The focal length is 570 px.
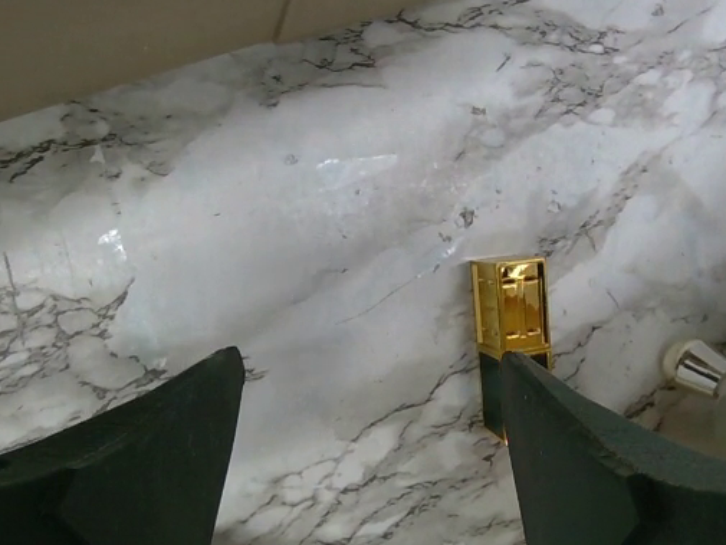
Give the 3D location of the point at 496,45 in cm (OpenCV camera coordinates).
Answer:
(5.5, -9.3, 23.1)

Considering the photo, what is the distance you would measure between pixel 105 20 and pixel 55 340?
12.2cm

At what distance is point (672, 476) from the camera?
6.4 cm

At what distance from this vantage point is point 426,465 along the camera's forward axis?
0.777ft

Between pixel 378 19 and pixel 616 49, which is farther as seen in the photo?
pixel 616 49

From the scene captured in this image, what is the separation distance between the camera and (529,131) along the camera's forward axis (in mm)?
237

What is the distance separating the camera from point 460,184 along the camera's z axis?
231 millimetres

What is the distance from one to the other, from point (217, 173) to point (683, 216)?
211 millimetres

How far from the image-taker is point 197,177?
0.207 metres

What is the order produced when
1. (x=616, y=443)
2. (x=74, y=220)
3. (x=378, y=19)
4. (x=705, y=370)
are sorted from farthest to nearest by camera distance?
(x=705, y=370)
(x=378, y=19)
(x=74, y=220)
(x=616, y=443)

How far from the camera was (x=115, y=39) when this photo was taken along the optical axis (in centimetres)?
13.8

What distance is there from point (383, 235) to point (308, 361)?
0.058 m

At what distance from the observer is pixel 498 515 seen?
0.247 meters

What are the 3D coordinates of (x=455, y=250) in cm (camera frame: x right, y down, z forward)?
(3.8, -0.9, 23.3)

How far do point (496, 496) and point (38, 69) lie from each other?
22.9 centimetres

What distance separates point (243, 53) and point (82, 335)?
11.5cm

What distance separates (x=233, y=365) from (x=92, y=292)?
0.084 meters

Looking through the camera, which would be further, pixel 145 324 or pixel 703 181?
pixel 703 181

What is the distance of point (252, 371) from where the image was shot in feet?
0.710

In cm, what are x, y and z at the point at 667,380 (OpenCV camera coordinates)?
(14.8, 5.2, 26.2)

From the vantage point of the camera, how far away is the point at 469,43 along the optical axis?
22.8 cm

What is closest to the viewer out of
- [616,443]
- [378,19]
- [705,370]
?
[616,443]

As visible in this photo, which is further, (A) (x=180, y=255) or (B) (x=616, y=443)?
(A) (x=180, y=255)
